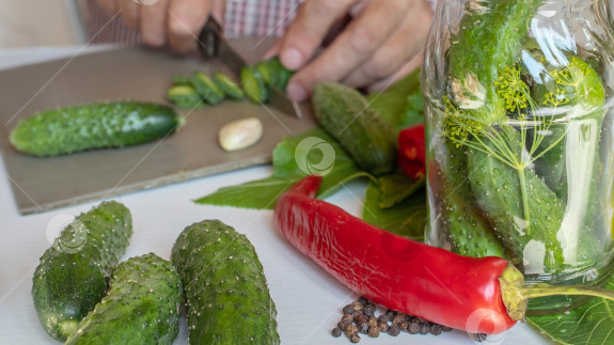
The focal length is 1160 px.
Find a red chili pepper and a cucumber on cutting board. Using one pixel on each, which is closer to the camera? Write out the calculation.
Red chili pepper: pixel (412, 268), depth ≈ 52.4 cm
Cucumber on cutting board: pixel (93, 127), depth ≈ 71.9 cm
Depths: 52.4 < 71.9
Answer: red chili pepper
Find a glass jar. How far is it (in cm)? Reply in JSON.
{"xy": [524, 107], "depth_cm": 51.0}
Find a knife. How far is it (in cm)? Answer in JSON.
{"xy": [238, 63], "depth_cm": 82.3}
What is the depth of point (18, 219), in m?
0.65
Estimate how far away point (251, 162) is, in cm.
70.1
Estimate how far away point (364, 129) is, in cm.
67.8
